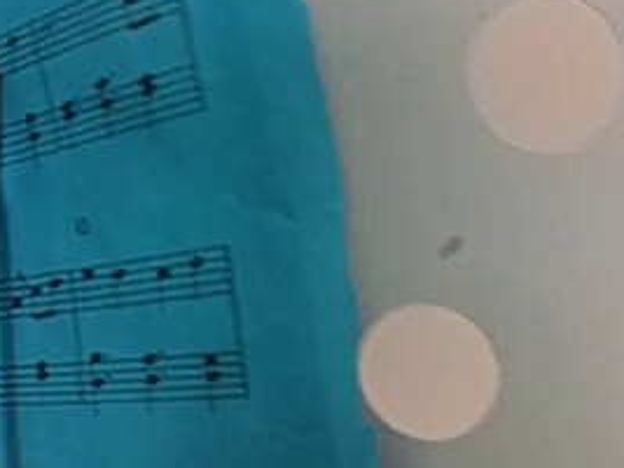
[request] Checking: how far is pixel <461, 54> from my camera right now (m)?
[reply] 0.095 m
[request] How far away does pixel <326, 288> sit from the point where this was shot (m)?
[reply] 0.104 m
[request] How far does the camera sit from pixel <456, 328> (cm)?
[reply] 9.8 cm
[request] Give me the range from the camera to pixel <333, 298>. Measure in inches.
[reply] 4.1 in
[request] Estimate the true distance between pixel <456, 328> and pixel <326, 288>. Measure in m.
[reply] 0.018 m
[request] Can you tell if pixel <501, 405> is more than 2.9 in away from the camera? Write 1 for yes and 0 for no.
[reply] 1
